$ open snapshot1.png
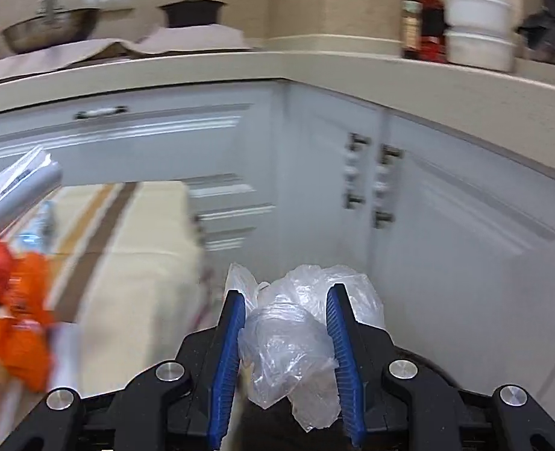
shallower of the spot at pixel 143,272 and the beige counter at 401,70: the spot at pixel 143,272
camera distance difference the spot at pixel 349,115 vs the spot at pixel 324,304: 43.0 cm
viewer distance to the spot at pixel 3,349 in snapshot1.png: 17.9 cm
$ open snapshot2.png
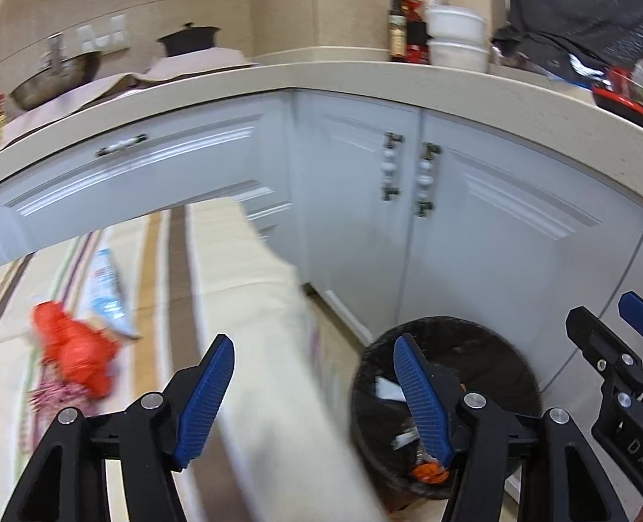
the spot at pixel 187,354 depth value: 20.7 cm
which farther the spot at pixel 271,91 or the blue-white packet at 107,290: the spot at pixel 271,91
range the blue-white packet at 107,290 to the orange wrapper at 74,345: 7.5 cm
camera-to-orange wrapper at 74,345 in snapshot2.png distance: 15.5 cm
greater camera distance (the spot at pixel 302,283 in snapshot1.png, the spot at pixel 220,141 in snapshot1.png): the spot at pixel 220,141 in snapshot1.png
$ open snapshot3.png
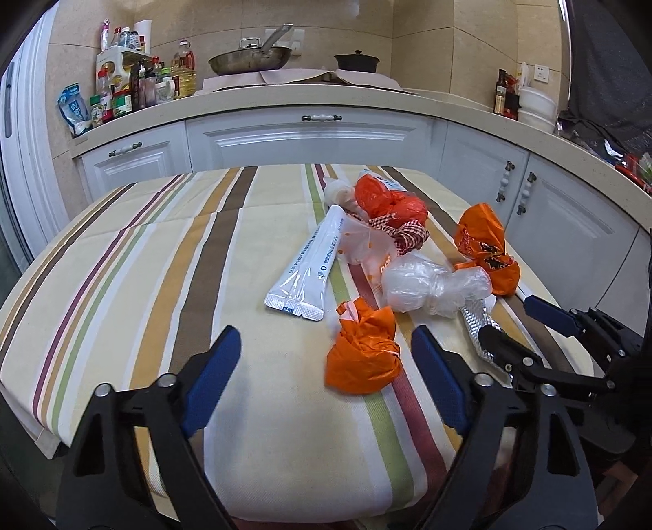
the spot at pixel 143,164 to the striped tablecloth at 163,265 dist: 57.2 cm
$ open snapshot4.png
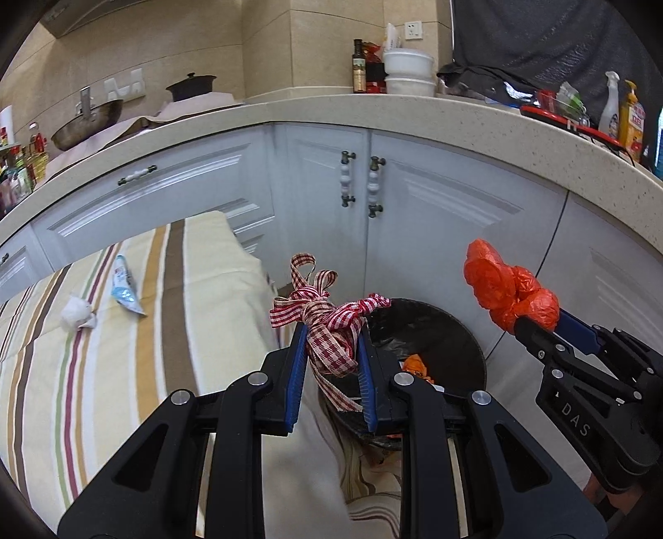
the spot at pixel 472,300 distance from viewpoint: 38.0 cm
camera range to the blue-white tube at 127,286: 21.7 cm
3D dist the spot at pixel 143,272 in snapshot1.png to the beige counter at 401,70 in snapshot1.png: 34.1 cm
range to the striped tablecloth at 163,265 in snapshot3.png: 22.0 cm
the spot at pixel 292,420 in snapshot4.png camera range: 6.6 cm
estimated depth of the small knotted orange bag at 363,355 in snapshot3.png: 11.6 cm
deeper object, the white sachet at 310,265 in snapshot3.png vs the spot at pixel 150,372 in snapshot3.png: the white sachet at 310,265 in snapshot3.png
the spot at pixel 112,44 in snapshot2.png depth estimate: 67.7 cm
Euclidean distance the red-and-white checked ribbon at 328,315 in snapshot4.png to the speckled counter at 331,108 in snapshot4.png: 44.2 cm
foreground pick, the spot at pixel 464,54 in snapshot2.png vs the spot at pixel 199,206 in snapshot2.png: the spot at pixel 199,206 in snapshot2.png
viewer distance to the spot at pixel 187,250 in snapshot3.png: 24.2 cm
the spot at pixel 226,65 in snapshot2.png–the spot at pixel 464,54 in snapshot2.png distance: 62.7 cm
